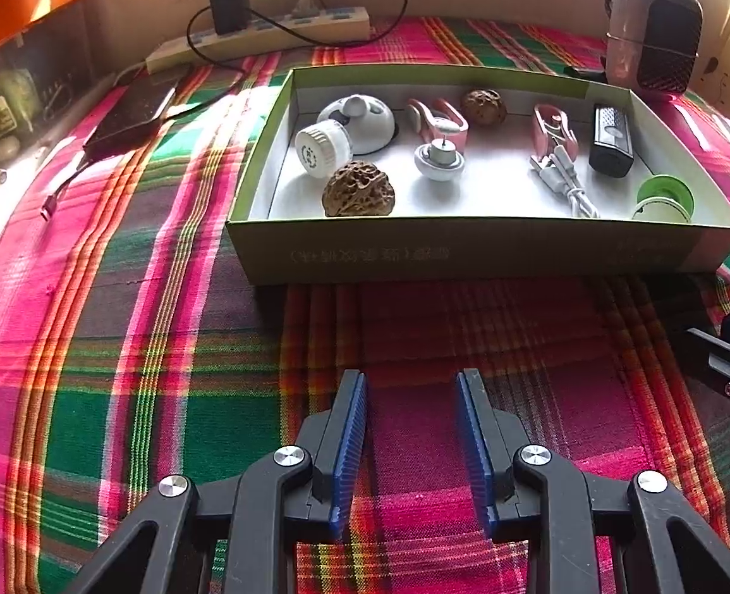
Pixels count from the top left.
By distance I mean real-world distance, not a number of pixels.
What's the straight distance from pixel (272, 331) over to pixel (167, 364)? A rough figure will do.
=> 0.05 m
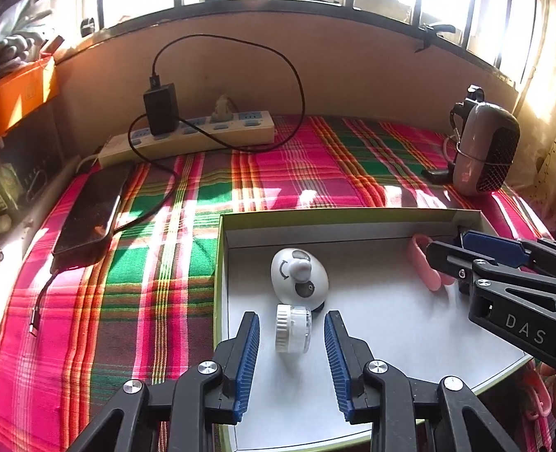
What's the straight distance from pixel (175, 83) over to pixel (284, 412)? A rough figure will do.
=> 0.45 m
